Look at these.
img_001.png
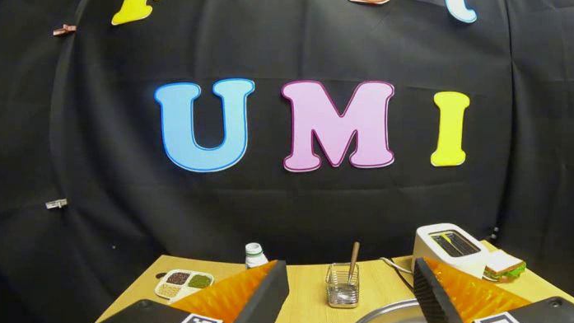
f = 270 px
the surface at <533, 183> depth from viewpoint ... 67.8cm.
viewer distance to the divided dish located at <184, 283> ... 65.6cm.
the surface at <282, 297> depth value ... 13.3cm.
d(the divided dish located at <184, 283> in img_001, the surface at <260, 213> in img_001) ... 37.1cm.
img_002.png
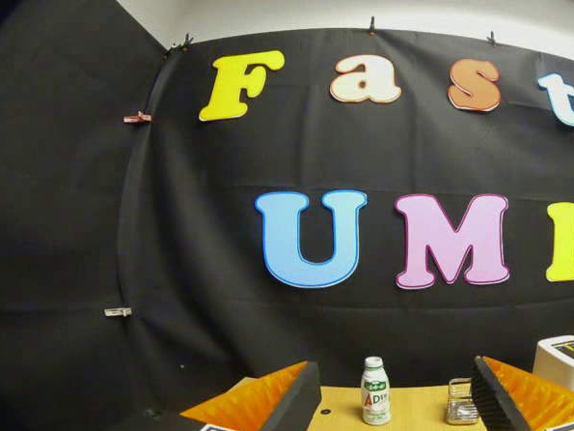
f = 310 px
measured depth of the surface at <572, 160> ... 70.6cm.
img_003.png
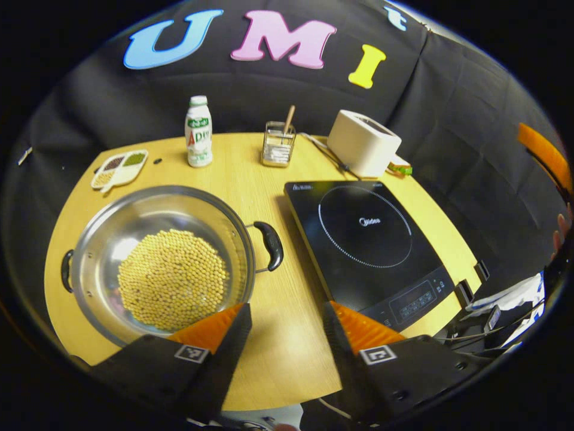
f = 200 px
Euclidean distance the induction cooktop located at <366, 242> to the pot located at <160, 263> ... 33.6cm.
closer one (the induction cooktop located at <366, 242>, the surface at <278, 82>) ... The induction cooktop located at <366, 242>.
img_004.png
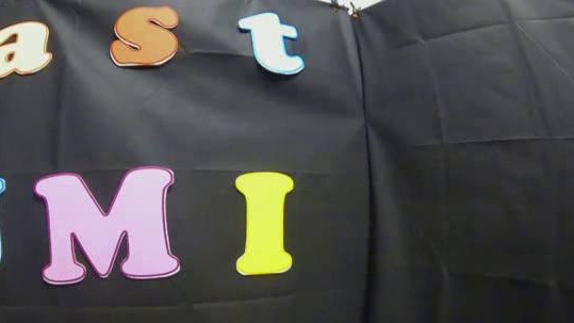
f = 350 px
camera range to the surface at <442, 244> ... 90.1cm.
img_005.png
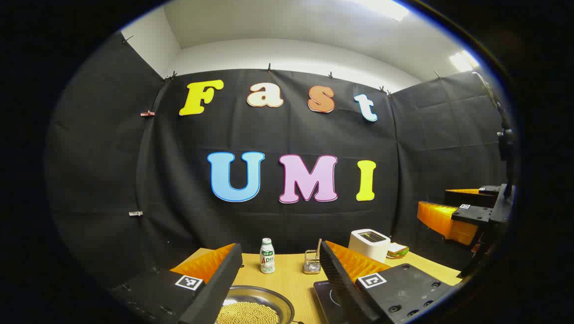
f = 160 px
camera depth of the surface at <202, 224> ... 77.3cm.
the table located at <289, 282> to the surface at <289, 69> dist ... 151.6cm.
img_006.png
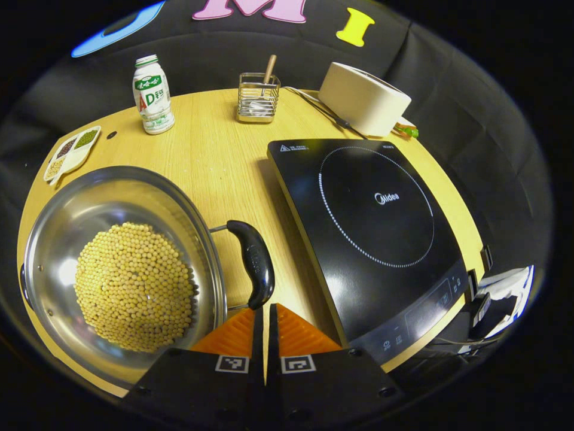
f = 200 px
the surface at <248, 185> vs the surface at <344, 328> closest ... The surface at <344, 328>.
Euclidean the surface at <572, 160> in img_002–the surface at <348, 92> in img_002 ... 85.2cm.
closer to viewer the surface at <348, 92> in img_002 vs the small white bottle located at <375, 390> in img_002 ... The small white bottle located at <375, 390> in img_002.
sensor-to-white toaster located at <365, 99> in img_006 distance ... 30.4cm.
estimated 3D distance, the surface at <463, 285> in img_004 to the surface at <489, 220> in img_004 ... 21.5cm.
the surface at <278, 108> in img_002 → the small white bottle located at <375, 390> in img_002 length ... 98.4cm.
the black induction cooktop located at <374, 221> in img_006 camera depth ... 20.5cm.
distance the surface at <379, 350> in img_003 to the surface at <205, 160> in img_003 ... 50.7cm.
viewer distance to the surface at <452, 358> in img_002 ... 75.5cm.
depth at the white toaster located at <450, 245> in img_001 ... 49.3cm.
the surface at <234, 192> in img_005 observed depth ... 86.2cm.
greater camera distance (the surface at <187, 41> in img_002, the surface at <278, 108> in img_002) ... The surface at <187, 41> in img_002.
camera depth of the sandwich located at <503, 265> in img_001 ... 44.2cm.
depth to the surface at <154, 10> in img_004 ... 104.1cm.
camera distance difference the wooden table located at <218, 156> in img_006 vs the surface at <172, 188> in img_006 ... 13.2cm.
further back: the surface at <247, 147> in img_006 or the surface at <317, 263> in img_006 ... The surface at <247, 147> in img_006.
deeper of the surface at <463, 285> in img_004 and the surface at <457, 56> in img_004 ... The surface at <457, 56> in img_004.
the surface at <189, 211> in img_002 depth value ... 101.7cm.
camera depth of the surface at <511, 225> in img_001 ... 76.2cm.
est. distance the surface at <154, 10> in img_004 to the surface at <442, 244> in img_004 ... 125.2cm.
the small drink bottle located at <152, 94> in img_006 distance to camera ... 20.2cm.
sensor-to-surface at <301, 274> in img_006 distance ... 21.4cm.
